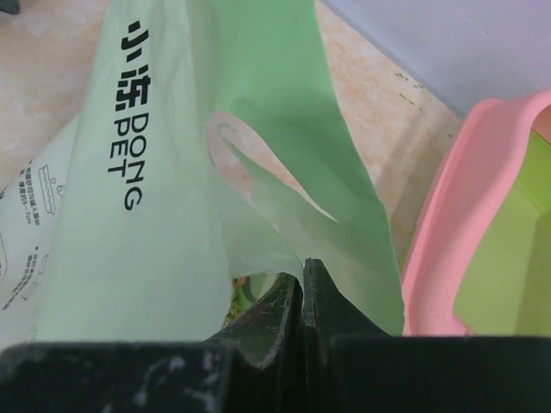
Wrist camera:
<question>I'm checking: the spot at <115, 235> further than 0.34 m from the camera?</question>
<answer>no</answer>
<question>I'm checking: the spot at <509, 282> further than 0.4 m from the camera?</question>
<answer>yes</answer>
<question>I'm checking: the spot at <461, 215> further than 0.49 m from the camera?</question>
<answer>no</answer>
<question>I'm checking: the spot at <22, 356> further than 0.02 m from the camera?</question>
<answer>yes</answer>
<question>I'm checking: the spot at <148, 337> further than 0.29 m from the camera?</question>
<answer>no</answer>
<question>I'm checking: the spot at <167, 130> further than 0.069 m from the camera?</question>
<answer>yes</answer>
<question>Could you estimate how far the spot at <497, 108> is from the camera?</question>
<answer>It's roughly 0.42 m from the lens.</answer>
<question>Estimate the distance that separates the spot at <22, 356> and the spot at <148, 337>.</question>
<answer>Looks like 0.12 m.</answer>
